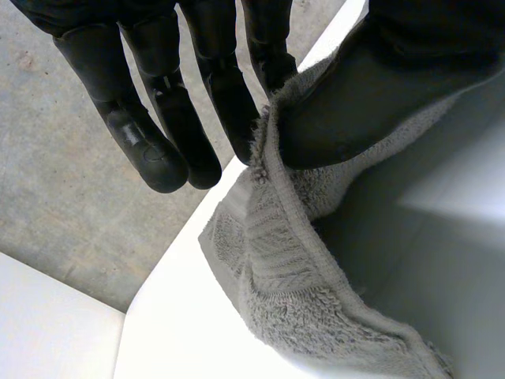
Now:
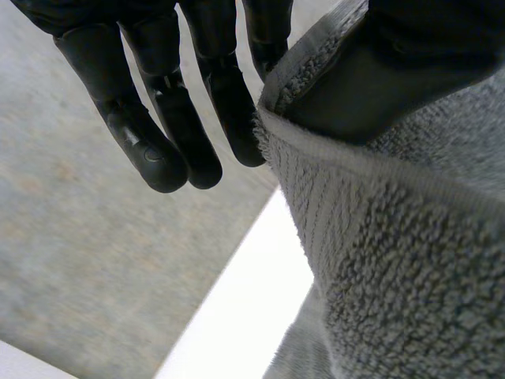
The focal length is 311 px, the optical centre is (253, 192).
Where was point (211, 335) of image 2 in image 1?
[194, 243]
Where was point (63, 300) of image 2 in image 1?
[42, 205]
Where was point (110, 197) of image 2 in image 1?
[86, 97]
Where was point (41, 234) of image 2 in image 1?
[11, 134]
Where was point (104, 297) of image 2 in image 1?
[85, 205]
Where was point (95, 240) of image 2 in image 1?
[73, 144]
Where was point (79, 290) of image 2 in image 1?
[58, 197]
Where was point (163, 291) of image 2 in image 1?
[149, 203]
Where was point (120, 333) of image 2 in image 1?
[104, 243]
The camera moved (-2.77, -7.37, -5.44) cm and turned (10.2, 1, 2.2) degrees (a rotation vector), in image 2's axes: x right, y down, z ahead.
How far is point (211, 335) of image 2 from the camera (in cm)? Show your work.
In image 1: (194, 243)
Lens distortion: small
Without the rotation = (194, 243) rotated by (-10.2, -1, -2.2) degrees = (189, 305)
Disparity in y = 305 - 335 = -30 px
Pixels from centre = 305 - 192 = 113 px
Depth = (focal length * move down - pixels from centre * move ahead) / disparity = (311 * (-7.37) - 113 * (-5.44)) / (-30) = (-2292.07 - (-614.72)) / (-30) = -1677.35 / (-30) = 55.9 cm
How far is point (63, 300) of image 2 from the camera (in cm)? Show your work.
In image 1: (42, 205)
Lens distortion: small
Without the rotation = (42, 205) rotated by (-10.2, -1, -2.2) degrees = (30, 271)
Disparity in x = 30 - 63 = -33 px
Pixels from centre = 30 - 253 = -223 px
Depth = (focal length * move right - pixels from centre * move ahead) / disparity = (311 * (-2.77) - (-223) * (-5.44)) / (-33) = (-861.47 - 1213.12) / (-33) = -2074.59 / (-33) = 62.9 cm
